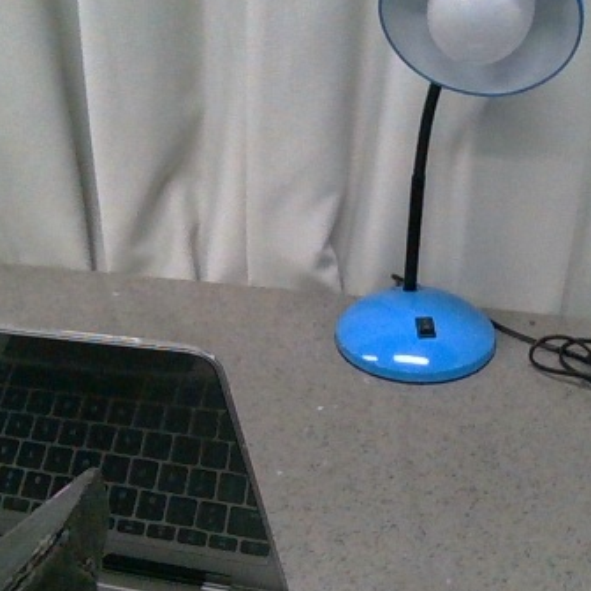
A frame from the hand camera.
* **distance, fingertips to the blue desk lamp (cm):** 35.7
